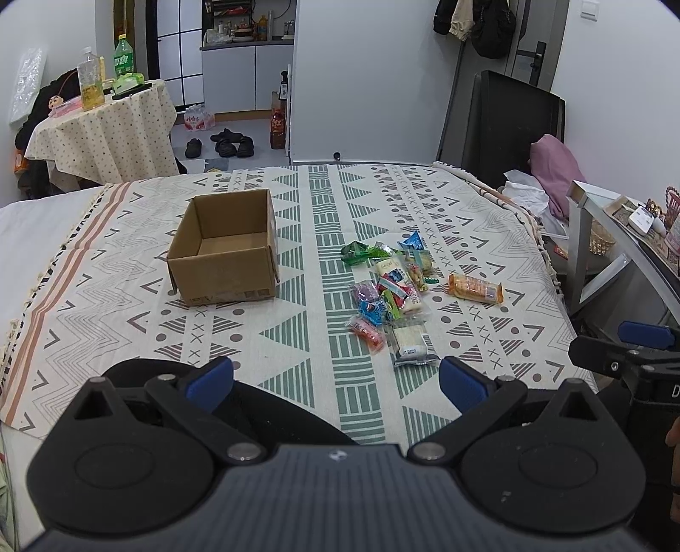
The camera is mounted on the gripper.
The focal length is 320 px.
[request] Quick one: depth of the point at [278, 39]? (Unit: m) Return JSON.
[reply] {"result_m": 2.35}
[request] Give the depth of the point at [300, 55] relative to the camera. (Unit: m) Return JSON.
[reply] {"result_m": 1.34}
[request] Depth reading at the point at [576, 113]? (Unit: m) Return JSON.
[reply] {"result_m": 0.75}
